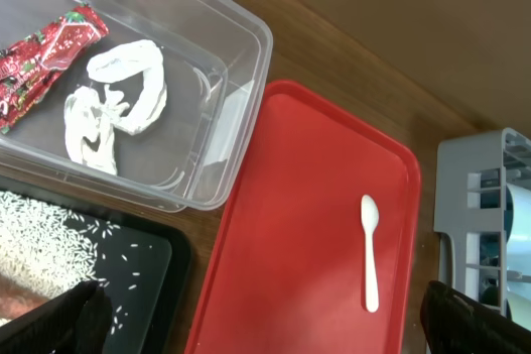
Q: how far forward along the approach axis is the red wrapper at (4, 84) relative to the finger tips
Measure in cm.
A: 21.2 centimetres ahead.
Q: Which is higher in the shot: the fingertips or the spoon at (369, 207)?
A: In the shot, the spoon at (369, 207) appears higher than the fingertips.
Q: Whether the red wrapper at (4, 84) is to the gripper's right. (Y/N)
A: N
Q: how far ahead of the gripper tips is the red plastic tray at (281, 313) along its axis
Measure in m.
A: Estimated 0.204 metres.
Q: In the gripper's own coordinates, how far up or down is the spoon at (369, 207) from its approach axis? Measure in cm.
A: The up/down move of the end effector in its own frame that lines it up with the spoon at (369, 207) is 16.1 centimetres down.
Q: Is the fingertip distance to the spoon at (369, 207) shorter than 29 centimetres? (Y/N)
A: N
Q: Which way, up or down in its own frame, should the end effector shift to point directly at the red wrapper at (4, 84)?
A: For pointing at the red wrapper at (4, 84), the required vertical shift in the gripper's own frame is up.
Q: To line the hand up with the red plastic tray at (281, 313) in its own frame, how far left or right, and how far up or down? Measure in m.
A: The gripper should go 0.019 metres right and 0.232 metres down.
